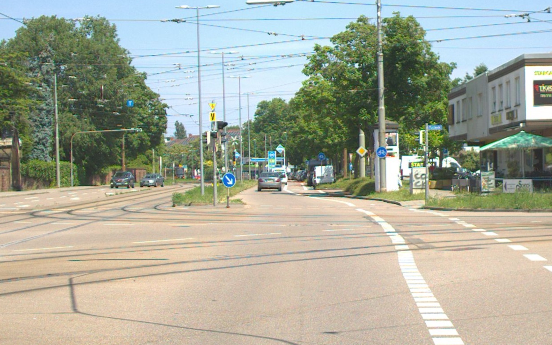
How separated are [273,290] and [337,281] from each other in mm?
1714

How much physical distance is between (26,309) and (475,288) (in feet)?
18.7

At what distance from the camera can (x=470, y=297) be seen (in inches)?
705

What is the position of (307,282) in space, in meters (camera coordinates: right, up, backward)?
(0.42, -1.45, -20.23)

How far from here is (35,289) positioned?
775 inches

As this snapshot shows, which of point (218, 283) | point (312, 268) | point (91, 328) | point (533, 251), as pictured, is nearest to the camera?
point (91, 328)

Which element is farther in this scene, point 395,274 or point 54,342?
point 395,274

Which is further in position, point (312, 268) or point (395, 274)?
point (312, 268)

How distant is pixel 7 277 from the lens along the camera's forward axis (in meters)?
22.1

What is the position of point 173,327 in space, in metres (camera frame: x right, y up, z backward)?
(-1.00, -1.49, -14.86)

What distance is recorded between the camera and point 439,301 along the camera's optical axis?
17.2 m

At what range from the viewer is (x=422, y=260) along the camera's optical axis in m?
24.5

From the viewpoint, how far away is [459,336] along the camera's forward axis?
13771 millimetres

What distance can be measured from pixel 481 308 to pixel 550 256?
8.81m

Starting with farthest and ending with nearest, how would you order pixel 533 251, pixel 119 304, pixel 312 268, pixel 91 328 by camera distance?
pixel 533 251
pixel 312 268
pixel 119 304
pixel 91 328

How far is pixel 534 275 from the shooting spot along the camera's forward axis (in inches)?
833

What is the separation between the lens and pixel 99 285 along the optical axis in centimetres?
2032

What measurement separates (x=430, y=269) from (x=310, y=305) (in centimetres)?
606

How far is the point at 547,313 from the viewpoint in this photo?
15828mm

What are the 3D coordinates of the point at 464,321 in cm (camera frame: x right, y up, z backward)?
(185, -145, -1496)

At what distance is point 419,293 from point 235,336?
4924 millimetres

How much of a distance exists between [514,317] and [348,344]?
2.53 meters

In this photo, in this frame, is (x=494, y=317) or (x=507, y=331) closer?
(x=507, y=331)
